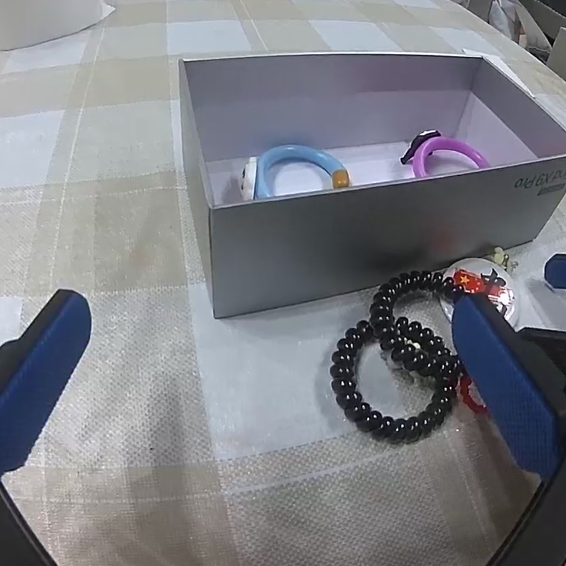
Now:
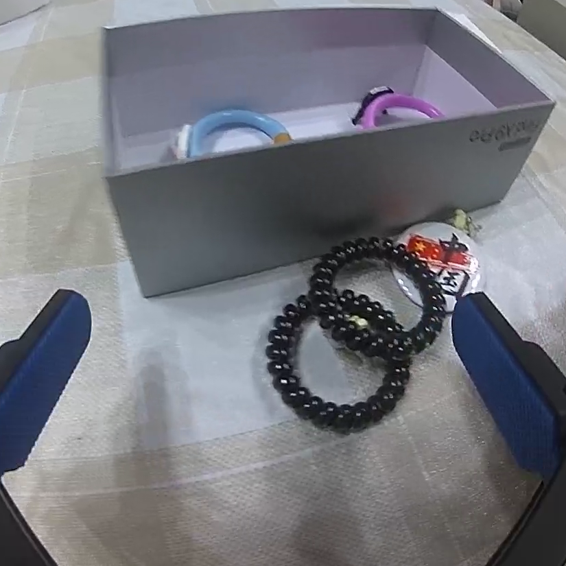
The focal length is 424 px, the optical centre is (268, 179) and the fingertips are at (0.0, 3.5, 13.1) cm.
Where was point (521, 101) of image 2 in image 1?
[559, 151]
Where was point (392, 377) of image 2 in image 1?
[440, 395]
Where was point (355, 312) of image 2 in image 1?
[409, 337]
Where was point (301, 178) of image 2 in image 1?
[363, 216]
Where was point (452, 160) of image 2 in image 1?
[495, 203]
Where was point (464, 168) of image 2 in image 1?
[505, 211]
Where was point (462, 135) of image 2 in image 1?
[505, 182]
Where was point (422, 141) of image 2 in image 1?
[469, 187]
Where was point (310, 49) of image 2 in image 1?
[364, 92]
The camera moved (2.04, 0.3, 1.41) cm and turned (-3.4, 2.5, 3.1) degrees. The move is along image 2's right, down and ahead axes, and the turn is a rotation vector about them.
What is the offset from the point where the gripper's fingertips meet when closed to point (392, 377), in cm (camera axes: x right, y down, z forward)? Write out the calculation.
Match in image 1: (440, 395)
Lens distortion: too large to triangulate
Depth ≈ 12.4 cm
Right of the camera ≈ 4.1 cm
Down from the camera ≈ 6.5 cm
Offset = (right, down, depth) − fingertips = (4.1, 6.5, 12.4) − (0.0, 3.5, 13.1) = (4.1, 3.0, -0.7) cm
If I closed now, would that point be between the fingertips? no
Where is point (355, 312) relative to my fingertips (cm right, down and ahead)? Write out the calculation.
Match in image 1: (409, 337)
Lens distortion: too large to triangulate
Depth ≈ 14.5 cm
Right of the camera ≈ 3.1 cm
Down from the camera ≈ 4.8 cm
Offset = (right, down, depth) − fingertips = (3.1, 4.8, 14.5) − (0.0, 3.5, 13.1) = (3.1, 1.3, 1.4) cm
If I closed now, would that point be between the fingertips? maybe
